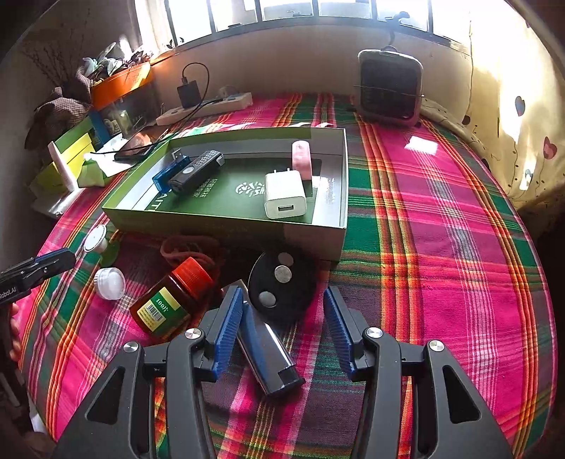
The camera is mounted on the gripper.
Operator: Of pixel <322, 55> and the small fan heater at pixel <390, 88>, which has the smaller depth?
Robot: small fan heater at pixel <390, 88>
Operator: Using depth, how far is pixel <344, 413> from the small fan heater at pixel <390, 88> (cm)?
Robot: 40.0
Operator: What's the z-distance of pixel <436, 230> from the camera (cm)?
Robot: 15.5
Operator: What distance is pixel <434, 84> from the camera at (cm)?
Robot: 32.9
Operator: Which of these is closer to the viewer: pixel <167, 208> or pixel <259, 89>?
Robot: pixel <167, 208>
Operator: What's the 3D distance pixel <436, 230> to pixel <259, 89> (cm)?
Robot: 54.4
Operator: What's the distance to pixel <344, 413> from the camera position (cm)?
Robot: 8.5
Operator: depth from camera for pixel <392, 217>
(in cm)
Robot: 17.0
